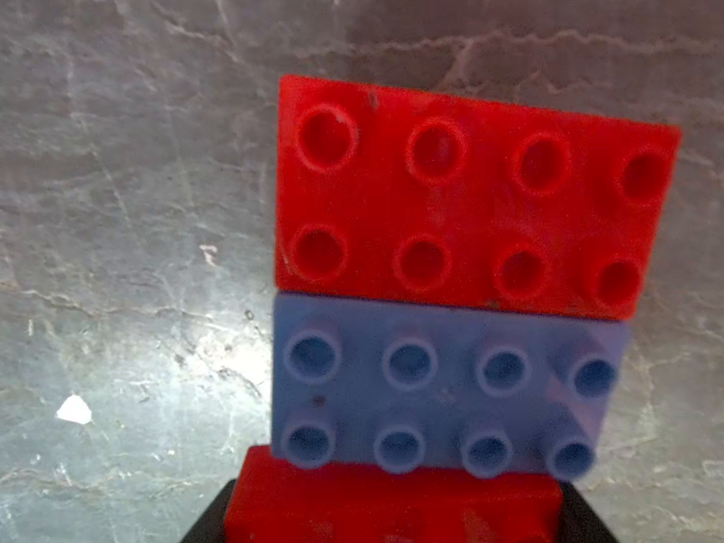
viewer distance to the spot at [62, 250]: 112 millimeters
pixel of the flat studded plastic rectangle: [456, 288]
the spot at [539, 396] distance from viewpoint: 74 millimeters
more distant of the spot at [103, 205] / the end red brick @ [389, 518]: the spot at [103, 205]
